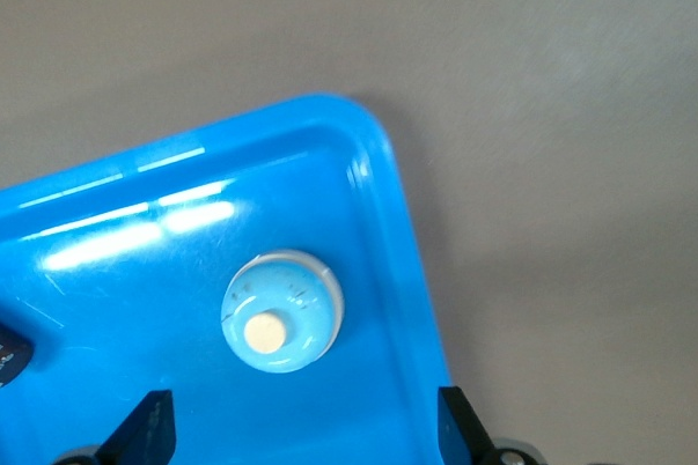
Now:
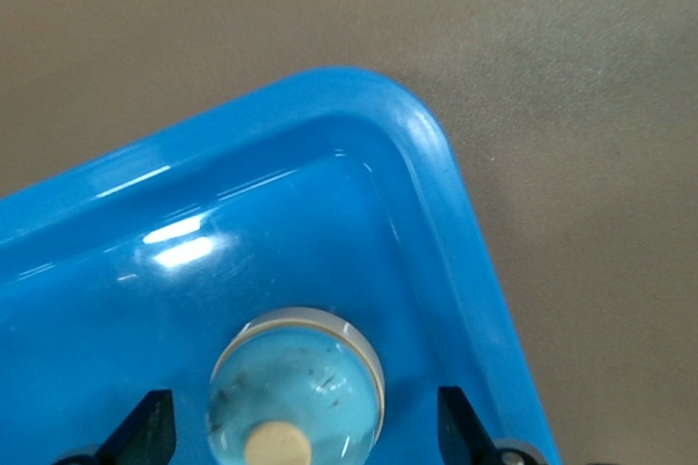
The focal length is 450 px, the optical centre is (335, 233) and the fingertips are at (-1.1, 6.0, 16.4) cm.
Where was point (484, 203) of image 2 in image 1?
[420, 192]
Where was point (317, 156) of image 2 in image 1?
[308, 150]
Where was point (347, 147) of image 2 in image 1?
[329, 146]
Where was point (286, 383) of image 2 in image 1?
[274, 291]
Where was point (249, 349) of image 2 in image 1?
[254, 270]
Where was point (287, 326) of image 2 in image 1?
[280, 259]
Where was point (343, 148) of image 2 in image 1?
[325, 147]
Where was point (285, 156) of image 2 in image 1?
[285, 149]
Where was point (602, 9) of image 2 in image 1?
[513, 67]
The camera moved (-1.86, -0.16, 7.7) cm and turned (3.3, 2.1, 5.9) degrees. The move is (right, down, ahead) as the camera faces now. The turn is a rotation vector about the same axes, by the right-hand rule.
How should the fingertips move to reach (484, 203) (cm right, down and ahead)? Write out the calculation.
In image 1: (420, 192)
Lens distortion: small
With the camera's turn undone = (420, 192) rotated by (-3.3, -2.1, -5.9) degrees = (399, 211)
Disparity in x = 399 - 484 = -85 px
Pixels from centre = 399 - 335 = 64 px
Depth = (focal length * move right - pixels from centre * move ahead) / disparity = (450 * (-1.86) - 64 * 7.7) / (-85) = (-837 - 492.8) / (-85) = -1329.8 / (-85) = 15.6 cm
Right of the camera = (x - centre x) * depth / focal length = (484 - 335) * 15.6 / 450 = 5.2 cm
Down from the camera = (y - centre y) * depth / focal length = (203 - 233) * 15.6 / 450 = -1.0 cm
Offset = (right, down, depth) - fingertips = (5.2, -1.0, 15.6) - (-1.1, 6.0, 16.4) = (6.3, -7.0, -0.8) cm
Between the fingers? no
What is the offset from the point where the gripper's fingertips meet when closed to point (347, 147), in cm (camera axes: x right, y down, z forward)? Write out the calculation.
In image 1: (329, 146)
Lens distortion: small
With the camera's turn undone = (329, 146) rotated by (-3.3, -2.1, -5.9) degrees = (305, 174)
Disparity in x = 305 - 347 = -42 px
Pixels from centre = 305 - 335 = -30 px
Depth = (focal length * move right - pixels from centre * move ahead) / disparity = (450 * (-1.86) - (-30) * 7.7) / (-42) = (-837 - (-231)) / (-42) = -606 / (-42) = 14.4 cm
Right of the camera = (x - centre x) * depth / focal length = (347 - 335) * 14.4 / 450 = 0.4 cm
Down from the camera = (y - centre y) * depth / focal length = (147 - 233) * 14.4 / 450 = -2.8 cm
Offset = (right, down, depth) - fingertips = (0.4, -2.8, 14.4) - (-1.1, 6.0, 16.4) = (1.5, -8.8, -2.0) cm
Between the fingers? no
